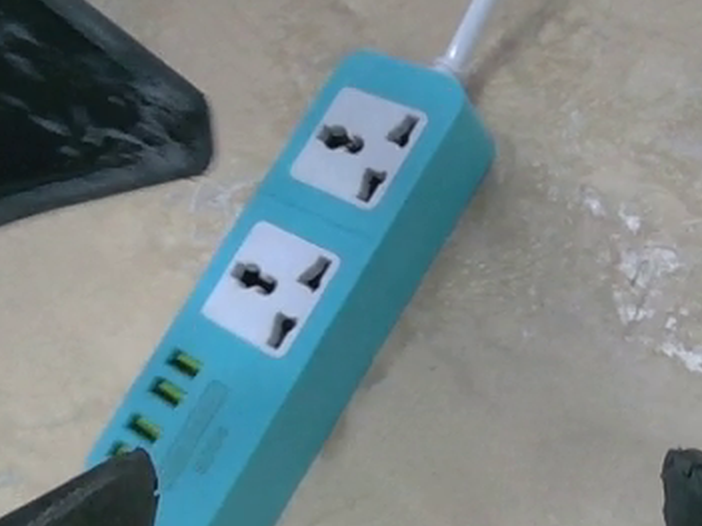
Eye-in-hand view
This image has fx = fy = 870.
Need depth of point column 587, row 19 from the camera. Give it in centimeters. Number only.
28.4
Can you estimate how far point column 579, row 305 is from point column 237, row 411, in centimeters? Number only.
10.1
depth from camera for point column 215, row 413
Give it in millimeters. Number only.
243
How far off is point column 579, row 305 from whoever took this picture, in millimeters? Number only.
245
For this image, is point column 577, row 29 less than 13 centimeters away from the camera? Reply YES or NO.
NO
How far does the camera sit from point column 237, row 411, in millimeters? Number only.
241
